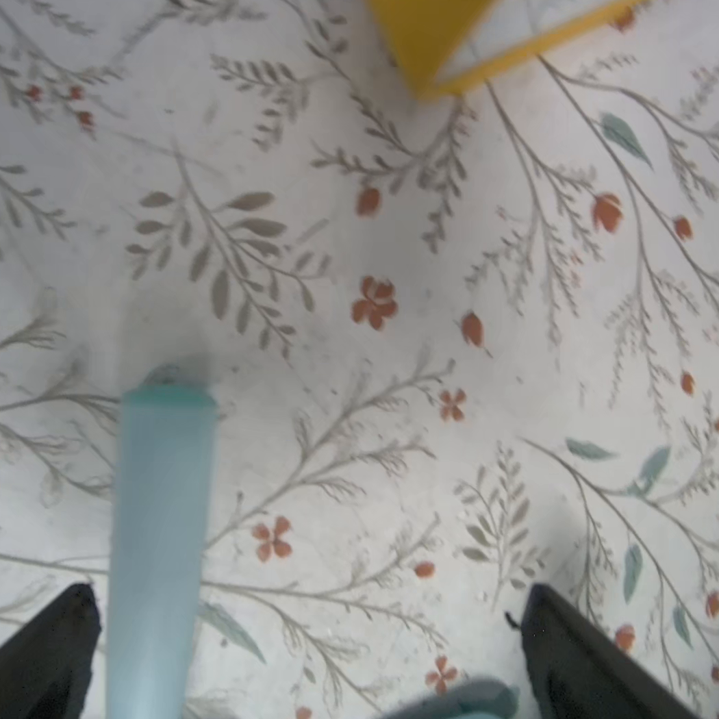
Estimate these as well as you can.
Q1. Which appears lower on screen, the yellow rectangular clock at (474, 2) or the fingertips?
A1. the fingertips

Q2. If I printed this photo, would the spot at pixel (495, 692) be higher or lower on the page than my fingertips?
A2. lower

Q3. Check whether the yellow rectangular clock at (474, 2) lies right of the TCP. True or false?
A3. true

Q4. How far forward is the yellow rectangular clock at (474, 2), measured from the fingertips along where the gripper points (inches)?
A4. 2.4

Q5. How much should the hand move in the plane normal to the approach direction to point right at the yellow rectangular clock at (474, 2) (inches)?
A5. right by 1.5, then up by 4.2

